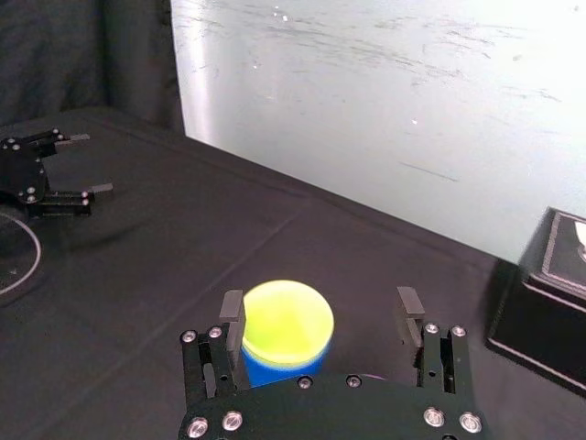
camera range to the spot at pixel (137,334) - 32.9 cm
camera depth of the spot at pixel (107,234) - 44.1 cm
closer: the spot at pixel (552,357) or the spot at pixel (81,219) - the spot at pixel (552,357)
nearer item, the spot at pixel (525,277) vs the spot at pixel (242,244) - the spot at pixel (525,277)
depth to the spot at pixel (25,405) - 27.4 cm
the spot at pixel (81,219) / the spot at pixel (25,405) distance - 24.6 cm
